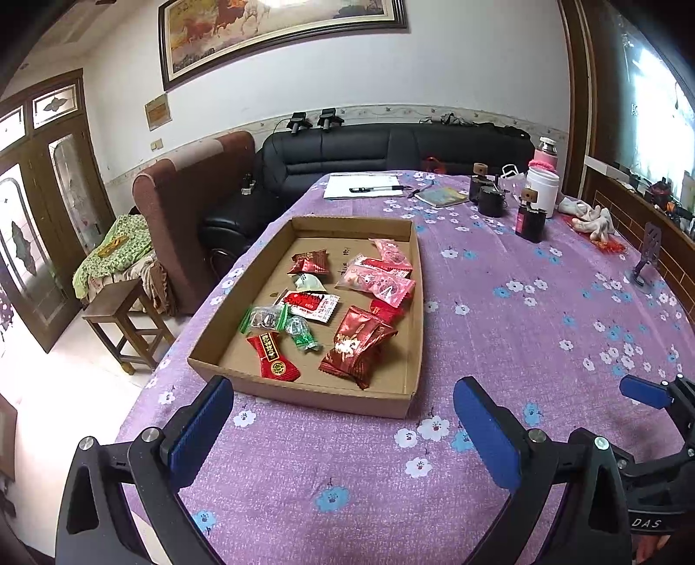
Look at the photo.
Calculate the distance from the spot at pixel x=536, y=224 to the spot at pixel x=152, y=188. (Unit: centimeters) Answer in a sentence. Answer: The spot at pixel x=536, y=224 and the spot at pixel x=152, y=188 sit about 139.1 centimeters from each other.
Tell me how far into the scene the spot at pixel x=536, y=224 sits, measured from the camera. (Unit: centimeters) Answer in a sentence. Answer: The spot at pixel x=536, y=224 has a depth from the camera of 37.4 centimeters.
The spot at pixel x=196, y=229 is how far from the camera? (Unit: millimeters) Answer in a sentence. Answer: In camera coordinates, the spot at pixel x=196, y=229 has a depth of 1246 millimeters.
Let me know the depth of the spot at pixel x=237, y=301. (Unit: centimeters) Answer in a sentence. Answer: From where the picture was taken, the spot at pixel x=237, y=301 is about 30.1 centimeters away.
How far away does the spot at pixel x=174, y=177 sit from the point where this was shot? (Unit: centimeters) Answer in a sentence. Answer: In camera coordinates, the spot at pixel x=174, y=177 has a depth of 100.4 centimeters.
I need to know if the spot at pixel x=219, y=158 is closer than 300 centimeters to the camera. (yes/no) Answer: Yes
